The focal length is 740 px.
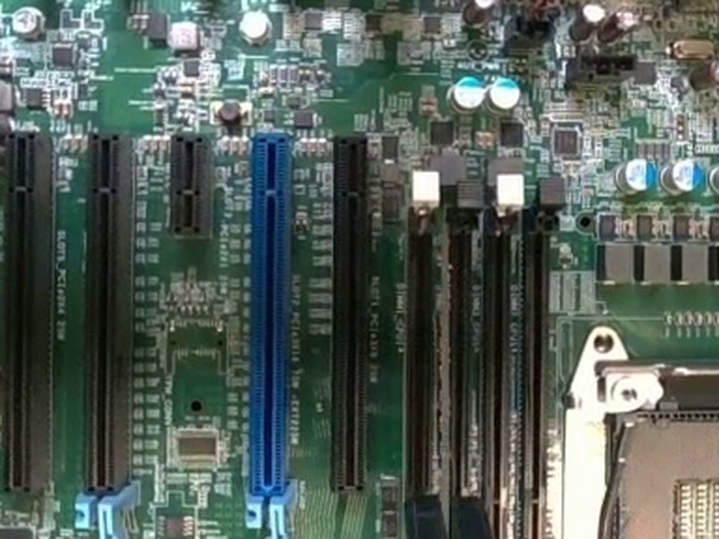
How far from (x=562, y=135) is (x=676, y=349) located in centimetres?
6.6

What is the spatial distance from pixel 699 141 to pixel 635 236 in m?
0.032

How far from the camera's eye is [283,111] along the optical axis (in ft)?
0.636

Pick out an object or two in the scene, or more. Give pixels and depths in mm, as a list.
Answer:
- CPU socket (706, 476): 197 mm

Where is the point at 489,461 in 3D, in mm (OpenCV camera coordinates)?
(34, 50, 195)

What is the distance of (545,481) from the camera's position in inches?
7.67

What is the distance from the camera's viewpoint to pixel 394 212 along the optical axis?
195mm

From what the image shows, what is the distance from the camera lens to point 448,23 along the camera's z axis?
19.4 cm

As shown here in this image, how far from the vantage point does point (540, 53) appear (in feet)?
0.639

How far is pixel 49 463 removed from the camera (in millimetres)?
192

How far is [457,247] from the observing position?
0.192 metres

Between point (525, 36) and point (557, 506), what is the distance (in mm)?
123

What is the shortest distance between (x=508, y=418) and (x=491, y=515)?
26 millimetres

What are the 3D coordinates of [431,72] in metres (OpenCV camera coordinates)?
(0.019, -0.053, 0.194)

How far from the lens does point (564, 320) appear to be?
197 millimetres
